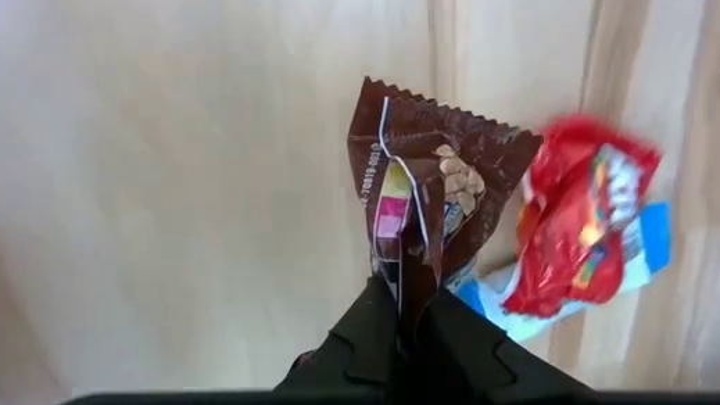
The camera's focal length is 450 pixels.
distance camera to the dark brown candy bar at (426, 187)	3.5 inches
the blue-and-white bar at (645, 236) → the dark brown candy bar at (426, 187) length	5.4 inches
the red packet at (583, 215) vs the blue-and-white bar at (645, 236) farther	the blue-and-white bar
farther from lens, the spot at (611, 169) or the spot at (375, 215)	the spot at (611, 169)
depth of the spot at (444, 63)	5.7 inches
